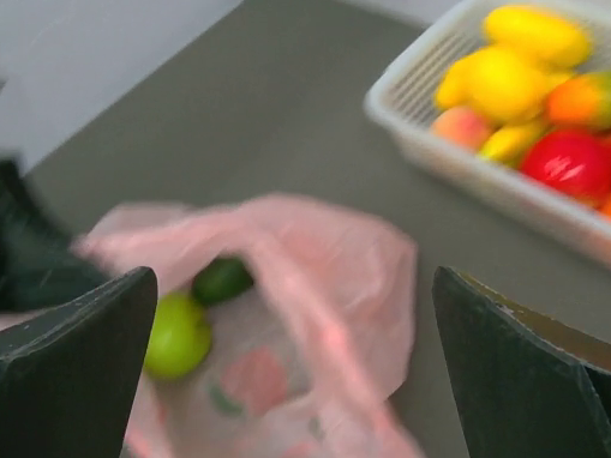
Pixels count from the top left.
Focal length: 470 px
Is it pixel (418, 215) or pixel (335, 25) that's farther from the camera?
Pixel (335, 25)

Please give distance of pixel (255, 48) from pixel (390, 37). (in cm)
21.5 centimeters

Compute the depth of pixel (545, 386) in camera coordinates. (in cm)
8.2 centimeters

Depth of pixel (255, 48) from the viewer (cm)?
74.6 centimeters

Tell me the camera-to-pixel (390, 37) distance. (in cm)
69.8 centimeters

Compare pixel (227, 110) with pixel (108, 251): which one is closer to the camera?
Pixel (108, 251)

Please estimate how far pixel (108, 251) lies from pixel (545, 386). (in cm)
30.3 centimeters

